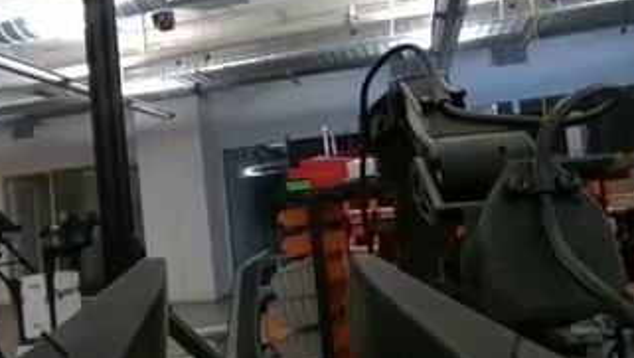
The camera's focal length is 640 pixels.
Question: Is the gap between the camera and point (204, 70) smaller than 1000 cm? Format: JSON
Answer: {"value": true}

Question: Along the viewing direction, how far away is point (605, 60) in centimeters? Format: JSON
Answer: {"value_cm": 496}

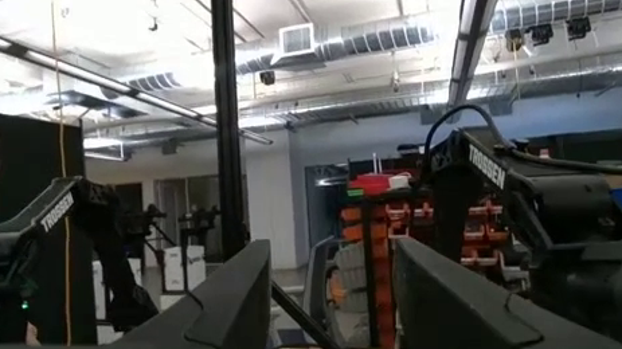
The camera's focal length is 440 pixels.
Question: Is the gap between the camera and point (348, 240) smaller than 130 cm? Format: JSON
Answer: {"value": false}

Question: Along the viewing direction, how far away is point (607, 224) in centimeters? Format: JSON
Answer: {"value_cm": 36}

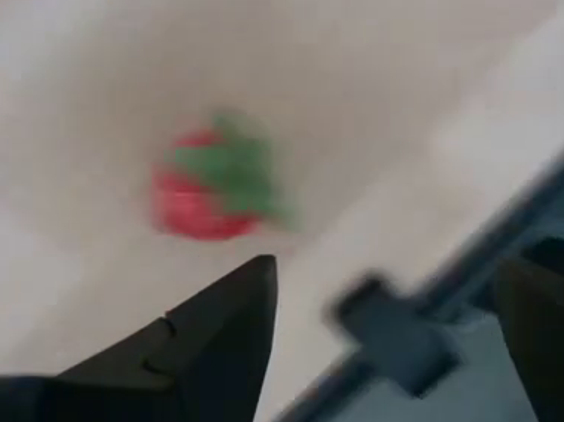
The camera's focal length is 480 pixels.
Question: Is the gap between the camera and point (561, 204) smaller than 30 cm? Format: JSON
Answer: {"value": true}

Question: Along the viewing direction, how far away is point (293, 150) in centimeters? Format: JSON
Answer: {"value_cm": 15}

